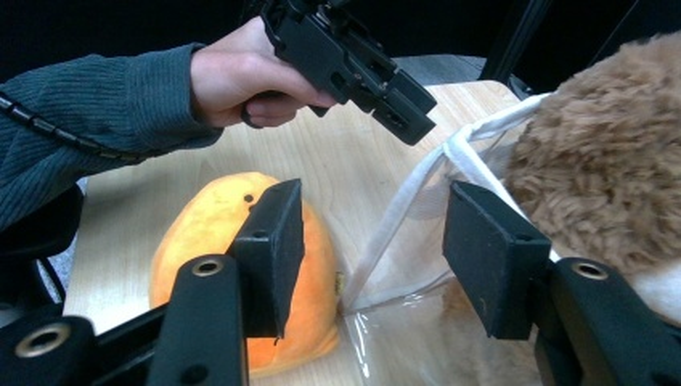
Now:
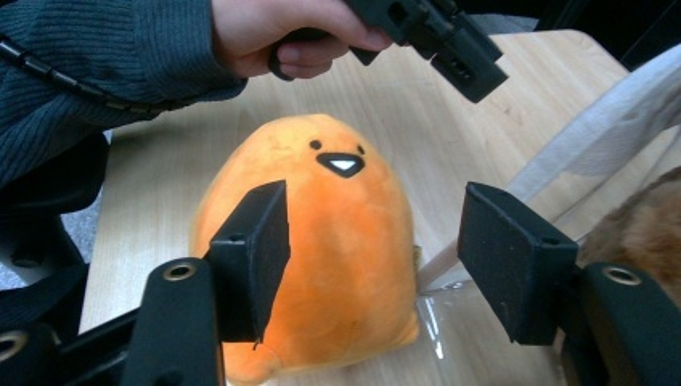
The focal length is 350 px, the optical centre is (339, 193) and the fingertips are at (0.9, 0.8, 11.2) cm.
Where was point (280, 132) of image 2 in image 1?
[222, 189]
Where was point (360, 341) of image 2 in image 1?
[285, 350]
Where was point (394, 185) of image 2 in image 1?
[314, 226]
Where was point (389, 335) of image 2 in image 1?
[310, 345]
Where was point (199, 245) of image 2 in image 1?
[157, 280]
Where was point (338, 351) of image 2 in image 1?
[267, 358]
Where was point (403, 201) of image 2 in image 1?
[323, 238]
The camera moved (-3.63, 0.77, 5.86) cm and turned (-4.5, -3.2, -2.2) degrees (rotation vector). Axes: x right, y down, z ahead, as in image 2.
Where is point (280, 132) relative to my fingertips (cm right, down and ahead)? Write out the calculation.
Match in image 1: (222, 189)
Lens distortion: small
Corrected for the turn = (222, 189) rotated by (4.5, 3.2, 2.2) degrees = (244, 158)
Parallax in x = 244 - 280 = -36 px
Pixels from centre = 244 - 339 = -95 px
Depth = (focal length * move right - pixels from centre * move ahead) / parallax = (350 * (-3.63) - (-95) * 5.86) / (-36) = (-1270.5 - (-556.7)) / (-36) = -713.8 / (-36) = 19.8 cm
Right of the camera = (x - centre x) * depth / focal length = (280 - 339) * 19.8 / 350 = -3.3 cm
Down from the camera = (y - centre y) * depth / focal length = (132 - 193) * 19.8 / 350 = -3.5 cm
From the fingertips = (right, down, depth) - fingertips = (-3.3, -3.5, 19.8) - (0.9, 0.8, 11.2) = (-4.2, -4.3, 8.6) cm
Is that point where the fingertips would close? no
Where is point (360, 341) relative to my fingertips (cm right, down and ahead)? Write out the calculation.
Match in image 1: (285, 350)
Lens distortion: small
Corrected for the turn = (285, 350) rotated by (4.5, 3.2, 2.2) degrees = (301, 315)
Parallax in x = 301 - 360 = -59 px
Pixels from centre = 301 - 339 = -38 px
Depth = (focal length * move right - pixels from centre * move ahead) / parallax = (350 * (-3.63) - (-38) * 5.86) / (-59) = (-1270.5 - (-222.68)) / (-59) = -1047.82 / (-59) = 17.8 cm
Right of the camera = (x - centre x) * depth / focal length = (360 - 339) * 17.8 / 350 = 1.1 cm
Down from the camera = (y - centre y) * depth / focal length = (341 - 193) * 17.8 / 350 = 7.5 cm
From the fingertips = (right, down, depth) - fingertips = (1.1, 7.5, 17.8) - (0.9, 0.8, 11.2) = (0.2, 6.7, 6.6) cm
Is that point where the fingertips would close? no
